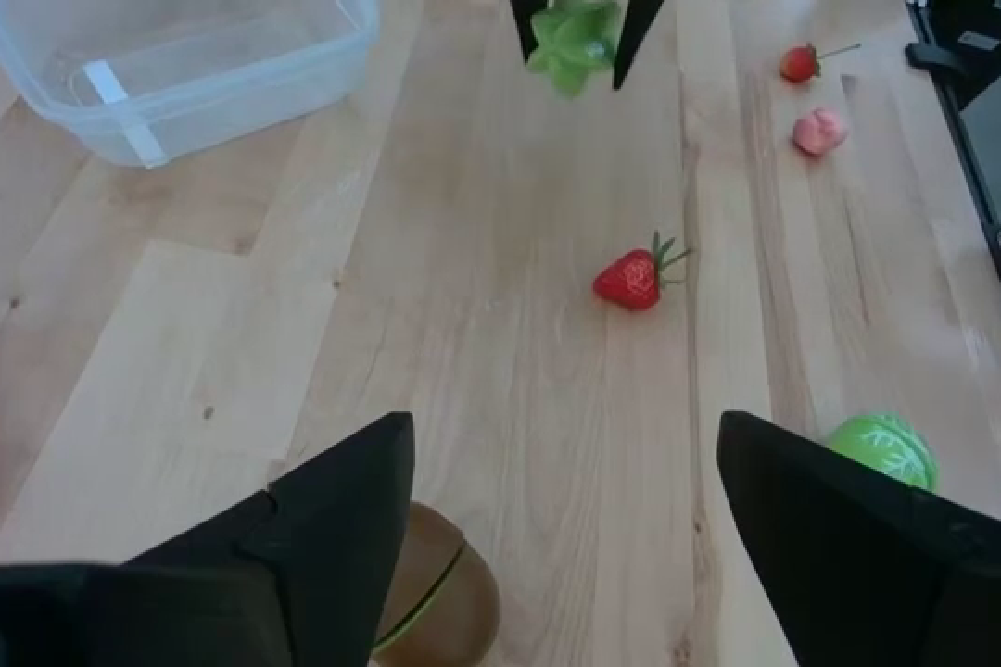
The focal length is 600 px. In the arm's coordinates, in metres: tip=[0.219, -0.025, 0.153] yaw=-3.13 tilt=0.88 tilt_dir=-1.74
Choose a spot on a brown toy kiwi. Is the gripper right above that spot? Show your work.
Brown toy kiwi: at (442, 614)
Going straight down, the gripper lands at: (472, 560)
Gap right in the picture ~ -0.010 m
Gap up in the picture ~ -0.018 m
Picture right, in the arm's axes = (cos(yaw), sin(yaw)) = (cos(-3.13), sin(-3.13)) = (-1.000, -0.012)
Picture up, in the arm's axes = (-sin(yaw), cos(yaw)) = (0.012, -1.000)
Move = gap right * picture right + gap up * picture up = -0.010 * (-1.000, -0.012) + (-0.018) * (0.012, -1.000) = (0.010, 0.018) m
New position = tip + move = (0.219, -0.025) + (0.010, 0.018) = (0.229, -0.007) m
Distance to move = sqrt(0.010**2 + 0.018**2) = 0.021 m
Lined up (within 0.02 m)? 0.021 >= 0.02, so no
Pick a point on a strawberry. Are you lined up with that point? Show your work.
Strawberry: at (631, 284)
Going straight down, the gripper lands at: (472, 560)
Gap right in the picture ~ 0.080 m
Gap up in the picture ~ 0.141 m
Picture right, in the arm's axes = (cos(yaw), sin(yaw)) = (cos(-3.13), sin(-3.13)) = (-1.000, -0.012)
Picture up, in the arm's axes = (-sin(yaw), cos(yaw)) = (0.012, -1.000)
Move = gap right * picture right + gap up * picture up = 0.080 * (-1.000, -0.012) + 0.141 * (0.012, -1.000) = (-0.078, -0.142) m
New position = tip + move = (0.219, -0.025) + (-0.078, -0.142) = (0.141, -0.167) m
Distance to move = sqrt((-0.078)**2 + (-0.142)**2) = 0.162 m
Lined up (within 0.02 m)? 0.162 >= 0.02, so no
